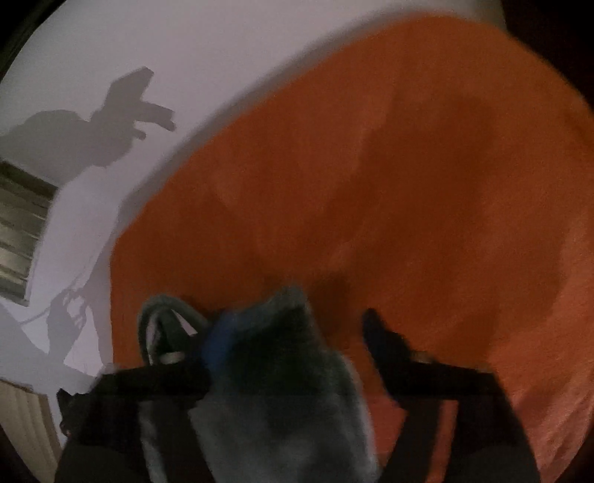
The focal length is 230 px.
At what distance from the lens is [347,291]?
0.237 meters

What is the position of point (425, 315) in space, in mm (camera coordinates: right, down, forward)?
(123, 62, 187)

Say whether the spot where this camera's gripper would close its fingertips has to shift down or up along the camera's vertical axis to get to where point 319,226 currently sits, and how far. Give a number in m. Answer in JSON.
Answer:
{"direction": "up", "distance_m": 0.065}

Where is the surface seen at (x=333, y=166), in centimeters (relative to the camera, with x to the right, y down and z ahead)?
(5.0, -11.0, 28.4)

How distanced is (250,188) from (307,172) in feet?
0.349

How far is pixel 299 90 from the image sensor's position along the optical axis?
0.361m

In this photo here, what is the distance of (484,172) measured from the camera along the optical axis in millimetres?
179

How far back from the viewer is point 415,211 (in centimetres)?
22.0

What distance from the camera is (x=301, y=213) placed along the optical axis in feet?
0.970

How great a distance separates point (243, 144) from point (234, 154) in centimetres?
2.6

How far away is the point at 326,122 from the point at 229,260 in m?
0.260

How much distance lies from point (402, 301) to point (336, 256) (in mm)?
89

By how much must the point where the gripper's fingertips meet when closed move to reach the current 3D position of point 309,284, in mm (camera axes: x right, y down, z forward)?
(14, 3, 134)

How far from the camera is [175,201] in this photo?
49.3 cm

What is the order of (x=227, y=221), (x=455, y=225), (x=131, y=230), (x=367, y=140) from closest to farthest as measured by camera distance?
(x=455, y=225)
(x=367, y=140)
(x=227, y=221)
(x=131, y=230)

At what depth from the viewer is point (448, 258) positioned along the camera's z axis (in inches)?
7.41

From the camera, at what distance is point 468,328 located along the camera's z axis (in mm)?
156

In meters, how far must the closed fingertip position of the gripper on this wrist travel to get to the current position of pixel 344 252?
0.138

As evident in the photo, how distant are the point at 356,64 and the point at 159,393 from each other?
48.4 centimetres

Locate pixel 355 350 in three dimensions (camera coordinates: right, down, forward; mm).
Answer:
(59, 100, 207)

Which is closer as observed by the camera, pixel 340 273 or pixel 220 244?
pixel 340 273

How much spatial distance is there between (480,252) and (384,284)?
108mm

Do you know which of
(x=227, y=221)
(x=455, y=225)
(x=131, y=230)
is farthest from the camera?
(x=131, y=230)

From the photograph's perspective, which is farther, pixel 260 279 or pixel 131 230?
pixel 131 230

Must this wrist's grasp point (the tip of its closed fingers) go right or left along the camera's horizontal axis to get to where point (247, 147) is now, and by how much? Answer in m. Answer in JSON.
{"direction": "left", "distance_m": 0.093}

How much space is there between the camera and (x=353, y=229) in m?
0.253
